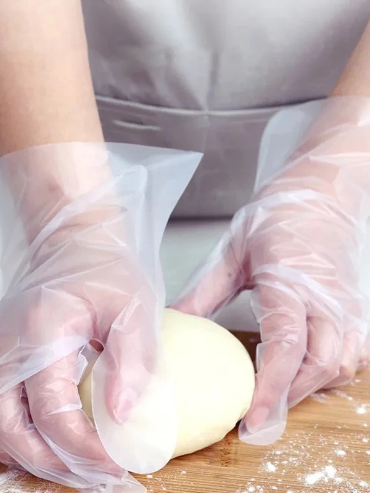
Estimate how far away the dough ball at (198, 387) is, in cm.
62.0
